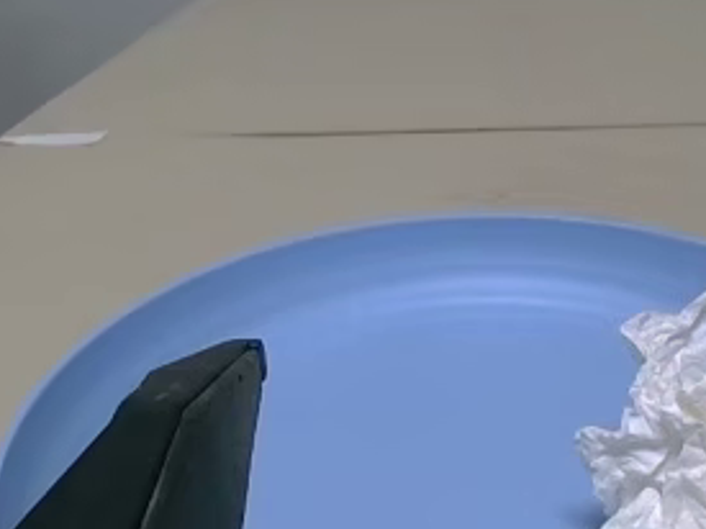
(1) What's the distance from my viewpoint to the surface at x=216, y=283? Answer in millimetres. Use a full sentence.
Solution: In camera coordinates, the surface at x=216, y=283 has a depth of 274 mm.
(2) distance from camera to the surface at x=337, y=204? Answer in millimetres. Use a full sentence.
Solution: The distance from the camera to the surface at x=337, y=204 is 402 mm.
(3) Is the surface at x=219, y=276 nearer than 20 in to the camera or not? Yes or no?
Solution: Yes
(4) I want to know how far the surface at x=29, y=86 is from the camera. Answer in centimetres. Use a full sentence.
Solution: In camera coordinates, the surface at x=29, y=86 has a depth of 164.3 cm.
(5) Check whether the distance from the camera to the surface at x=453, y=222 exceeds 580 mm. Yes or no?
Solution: No
